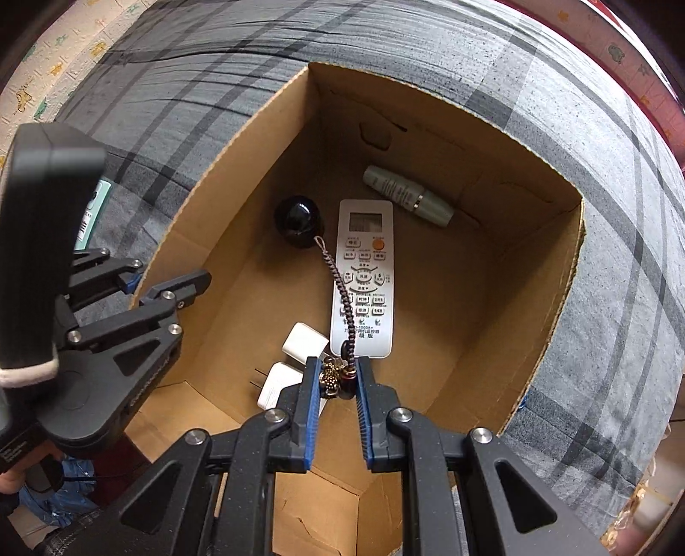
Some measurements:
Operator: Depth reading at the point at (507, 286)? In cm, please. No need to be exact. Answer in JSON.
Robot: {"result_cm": 19}
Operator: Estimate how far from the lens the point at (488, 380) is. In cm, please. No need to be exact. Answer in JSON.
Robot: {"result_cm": 14}
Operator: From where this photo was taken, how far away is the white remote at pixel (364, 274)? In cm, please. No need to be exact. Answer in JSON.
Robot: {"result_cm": 21}
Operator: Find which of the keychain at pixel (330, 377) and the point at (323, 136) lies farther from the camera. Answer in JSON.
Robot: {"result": "point at (323, 136)"}
